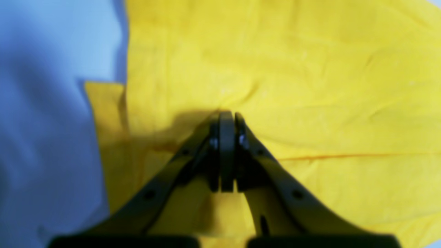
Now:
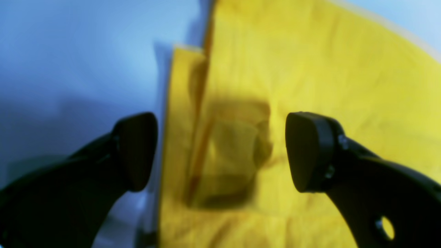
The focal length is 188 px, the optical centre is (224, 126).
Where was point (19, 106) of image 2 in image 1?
out of view
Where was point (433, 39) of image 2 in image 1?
out of view
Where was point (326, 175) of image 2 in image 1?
on the gripper
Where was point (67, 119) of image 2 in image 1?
out of view
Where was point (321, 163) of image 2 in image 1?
on the gripper
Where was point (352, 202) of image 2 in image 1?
on the gripper
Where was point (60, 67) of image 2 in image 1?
out of view
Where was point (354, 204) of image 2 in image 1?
on the gripper
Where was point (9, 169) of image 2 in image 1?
out of view
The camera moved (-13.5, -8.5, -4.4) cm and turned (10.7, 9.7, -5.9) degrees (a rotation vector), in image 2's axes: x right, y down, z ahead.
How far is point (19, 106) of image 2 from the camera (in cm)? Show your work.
Same point in image 1: out of view, so can't triangulate
Depth by eye ≈ 11.5 cm
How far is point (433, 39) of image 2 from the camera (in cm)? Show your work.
Same point in image 1: out of view, so can't triangulate
Depth by eye ≈ 17.9 cm
